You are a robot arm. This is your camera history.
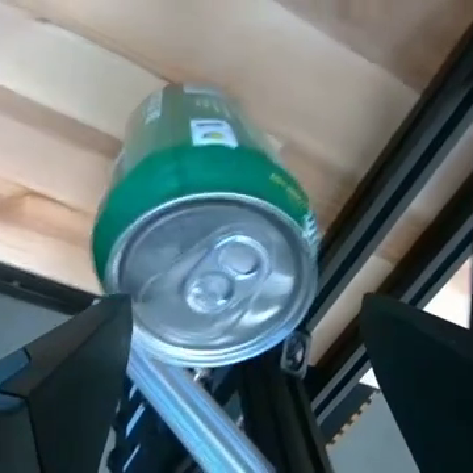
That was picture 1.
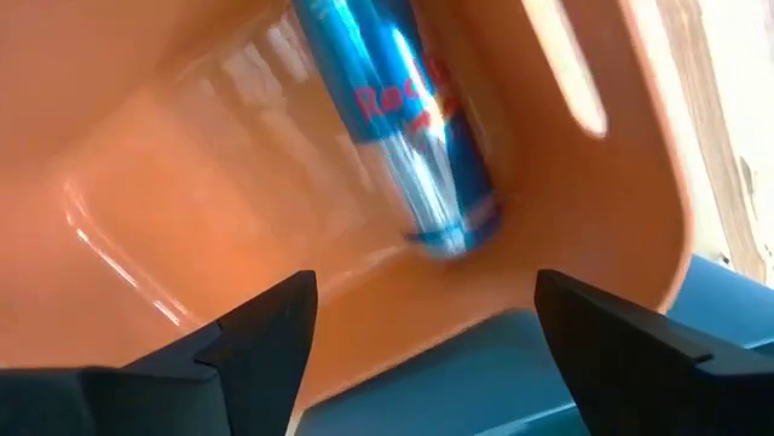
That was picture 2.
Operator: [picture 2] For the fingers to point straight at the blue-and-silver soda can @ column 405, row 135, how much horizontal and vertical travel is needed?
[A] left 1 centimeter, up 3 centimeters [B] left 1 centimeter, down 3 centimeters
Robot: [A] left 1 centimeter, up 3 centimeters
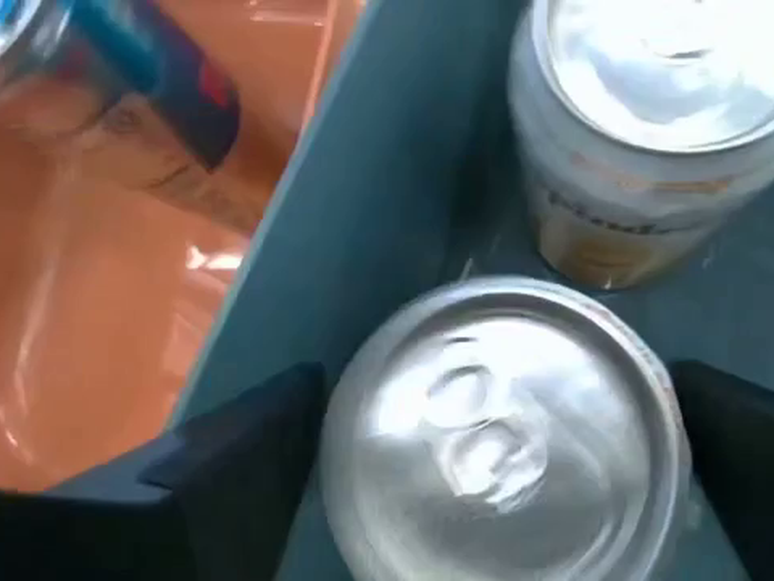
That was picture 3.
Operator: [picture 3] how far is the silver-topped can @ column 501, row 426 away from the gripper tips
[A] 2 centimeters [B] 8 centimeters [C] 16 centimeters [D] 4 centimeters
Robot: [A] 2 centimeters
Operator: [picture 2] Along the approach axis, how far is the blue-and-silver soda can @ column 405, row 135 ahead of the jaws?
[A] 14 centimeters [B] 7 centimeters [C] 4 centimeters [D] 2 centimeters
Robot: [B] 7 centimeters
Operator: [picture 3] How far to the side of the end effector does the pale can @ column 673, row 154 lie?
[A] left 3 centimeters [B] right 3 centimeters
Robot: [B] right 3 centimeters
